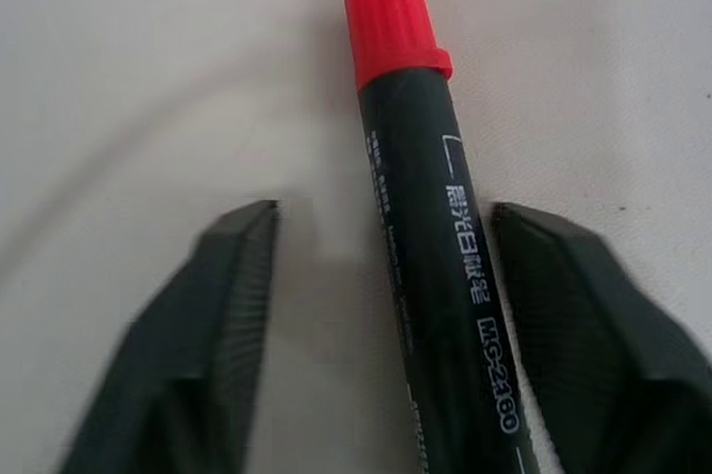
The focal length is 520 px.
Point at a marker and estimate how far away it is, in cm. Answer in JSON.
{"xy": [472, 430], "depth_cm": 7.8}
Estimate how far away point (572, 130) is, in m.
0.11
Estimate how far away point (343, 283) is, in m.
0.10
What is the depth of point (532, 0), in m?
0.12
